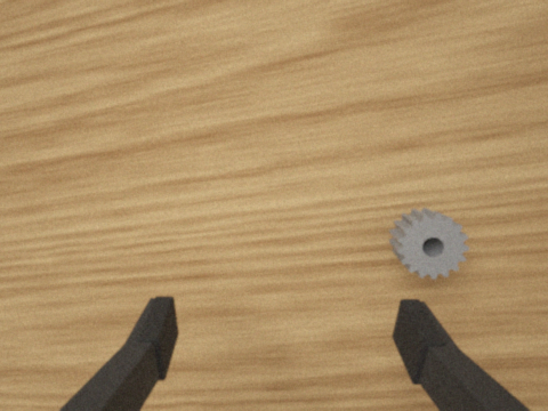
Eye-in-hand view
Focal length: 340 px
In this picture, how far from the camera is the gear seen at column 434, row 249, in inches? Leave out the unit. 6.5
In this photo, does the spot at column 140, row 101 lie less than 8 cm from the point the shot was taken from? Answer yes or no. no
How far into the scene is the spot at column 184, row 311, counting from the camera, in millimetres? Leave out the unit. 196
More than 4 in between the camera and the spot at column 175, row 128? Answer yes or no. yes
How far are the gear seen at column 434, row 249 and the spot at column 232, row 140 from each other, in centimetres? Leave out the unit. 11.2
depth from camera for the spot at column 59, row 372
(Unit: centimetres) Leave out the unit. 21.2
